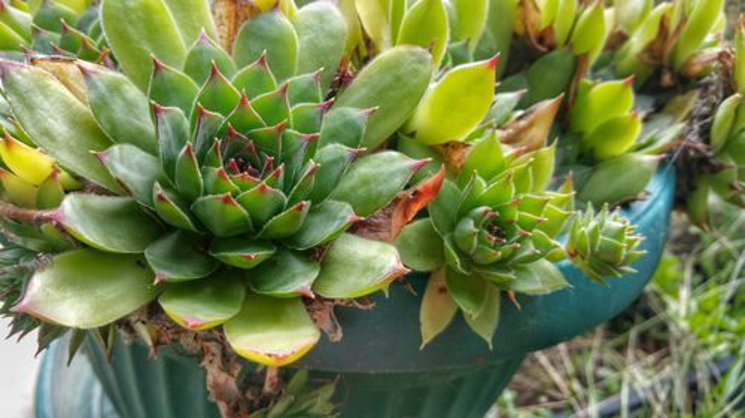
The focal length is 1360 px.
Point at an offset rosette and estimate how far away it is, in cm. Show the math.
Location: (602, 244)
Endpoints: (572, 226), (633, 261)
Size in pixels = sqrt((633 - 572)^2 + (261 - 226)^2) = 70 px
True size ≈ 2.2 cm
Depth = focal length * true size / size in pixels = 1360 * 2.2 / 70 = 42.7 cm
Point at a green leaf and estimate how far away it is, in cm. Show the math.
Location: (88, 289)
Endpoints: (14, 307), (151, 280)
Size in pixels = sqrt((151 - 14)^2 + (307 - 280)^2) = 140 px
True size ≈ 3.8 cm
Depth = focal length * true size / size in pixels = 1360 * 3.8 / 140 = 36.9 cm
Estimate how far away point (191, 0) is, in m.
0.421
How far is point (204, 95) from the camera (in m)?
0.383
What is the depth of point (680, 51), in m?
0.514
